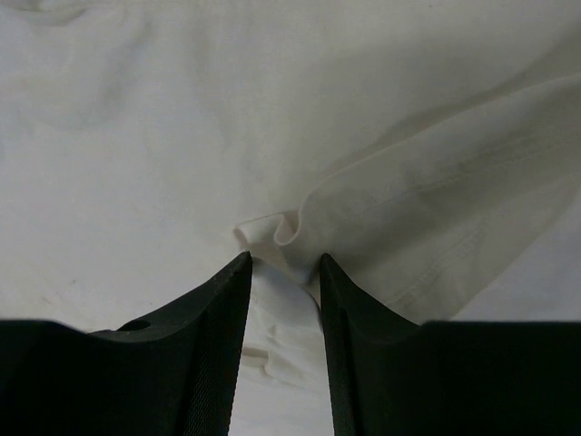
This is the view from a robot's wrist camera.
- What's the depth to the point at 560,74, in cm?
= 9.5
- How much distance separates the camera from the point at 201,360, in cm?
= 7.9
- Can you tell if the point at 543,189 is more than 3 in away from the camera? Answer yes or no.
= yes
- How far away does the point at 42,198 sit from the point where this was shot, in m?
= 0.180
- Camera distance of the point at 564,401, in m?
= 0.030
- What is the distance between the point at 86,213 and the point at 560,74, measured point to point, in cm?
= 19.8
